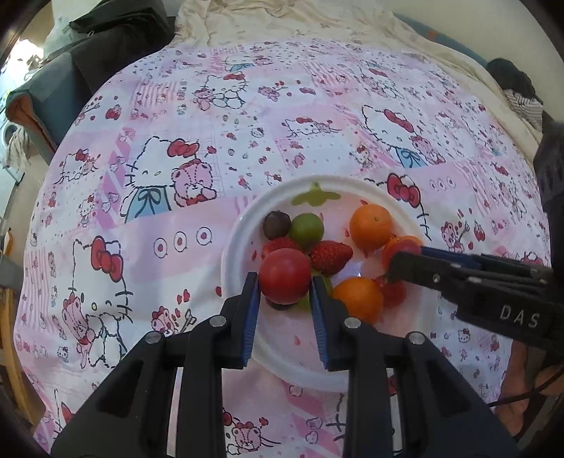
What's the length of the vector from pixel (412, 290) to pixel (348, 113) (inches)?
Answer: about 10.3 in
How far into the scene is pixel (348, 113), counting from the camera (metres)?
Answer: about 0.290 m
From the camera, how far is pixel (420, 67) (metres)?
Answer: about 0.498 m
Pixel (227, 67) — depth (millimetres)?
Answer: about 355 mm
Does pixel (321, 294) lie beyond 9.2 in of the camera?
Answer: no
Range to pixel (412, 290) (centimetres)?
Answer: about 17.9 cm
